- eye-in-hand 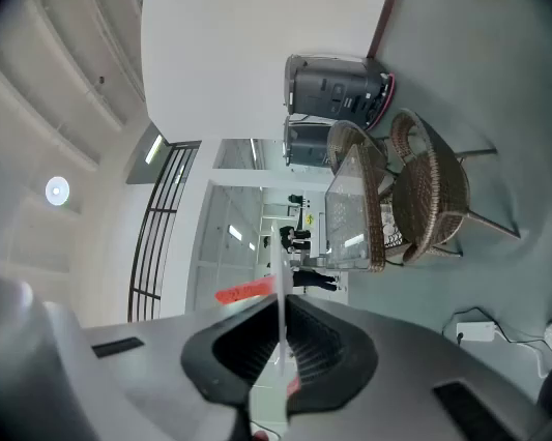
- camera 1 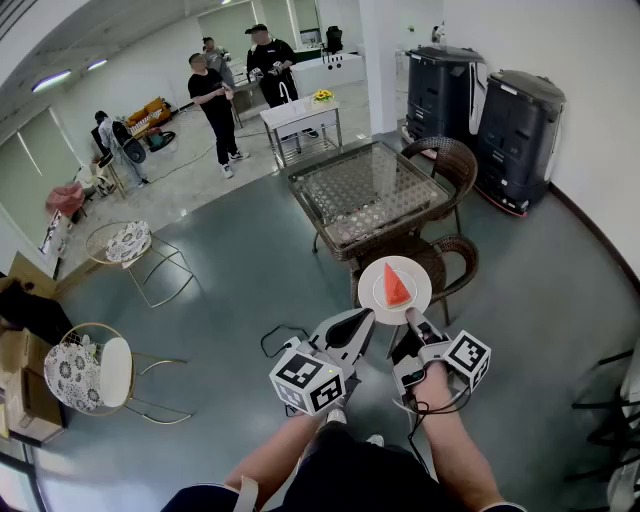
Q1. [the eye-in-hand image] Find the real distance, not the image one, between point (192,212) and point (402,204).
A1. Estimated: 8.4 feet.

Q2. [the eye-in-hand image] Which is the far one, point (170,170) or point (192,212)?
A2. Point (170,170), I'd say.

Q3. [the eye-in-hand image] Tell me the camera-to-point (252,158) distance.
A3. About 18.0 feet.

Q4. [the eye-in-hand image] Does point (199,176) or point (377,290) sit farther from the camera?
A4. That's point (199,176).

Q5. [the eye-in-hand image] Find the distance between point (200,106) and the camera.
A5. Point (200,106) sits about 6.8 feet away.

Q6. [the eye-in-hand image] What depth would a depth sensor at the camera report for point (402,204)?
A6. About 2.1 feet.

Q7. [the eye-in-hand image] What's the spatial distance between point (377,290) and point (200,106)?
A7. 11.3 feet or so.

